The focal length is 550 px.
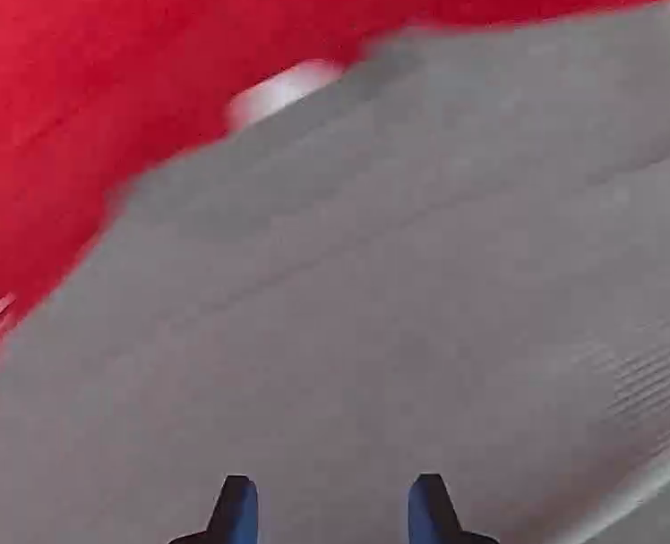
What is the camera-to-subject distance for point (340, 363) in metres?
0.17

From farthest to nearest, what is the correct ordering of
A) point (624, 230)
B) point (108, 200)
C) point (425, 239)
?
point (108, 200)
point (425, 239)
point (624, 230)

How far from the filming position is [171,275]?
224 mm

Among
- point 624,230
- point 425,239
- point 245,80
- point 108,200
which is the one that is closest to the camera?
point 624,230

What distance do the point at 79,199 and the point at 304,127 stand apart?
11.9 cm

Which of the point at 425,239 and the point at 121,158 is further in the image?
the point at 121,158

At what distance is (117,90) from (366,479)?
0.549 feet

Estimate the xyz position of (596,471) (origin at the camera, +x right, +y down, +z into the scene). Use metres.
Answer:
(0.067, 0.049, 0.122)

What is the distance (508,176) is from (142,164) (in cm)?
16.2

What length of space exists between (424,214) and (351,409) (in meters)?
0.07

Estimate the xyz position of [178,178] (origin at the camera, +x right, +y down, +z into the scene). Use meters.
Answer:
(-0.070, -0.044, 0.240)

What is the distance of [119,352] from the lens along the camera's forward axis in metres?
0.22

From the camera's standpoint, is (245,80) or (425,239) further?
(245,80)

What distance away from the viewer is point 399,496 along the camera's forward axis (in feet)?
0.48

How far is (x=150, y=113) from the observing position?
0.697ft

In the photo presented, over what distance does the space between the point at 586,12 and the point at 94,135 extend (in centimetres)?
20.1

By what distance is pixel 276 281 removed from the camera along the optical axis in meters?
0.20

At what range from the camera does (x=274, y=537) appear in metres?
0.16

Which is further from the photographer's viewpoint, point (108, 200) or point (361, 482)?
point (108, 200)

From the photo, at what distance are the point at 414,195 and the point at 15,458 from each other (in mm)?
229

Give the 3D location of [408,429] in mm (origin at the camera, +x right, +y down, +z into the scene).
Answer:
(21, 45, 152)

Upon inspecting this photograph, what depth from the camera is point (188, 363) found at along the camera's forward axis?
7.96 inches

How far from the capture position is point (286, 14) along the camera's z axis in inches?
7.16
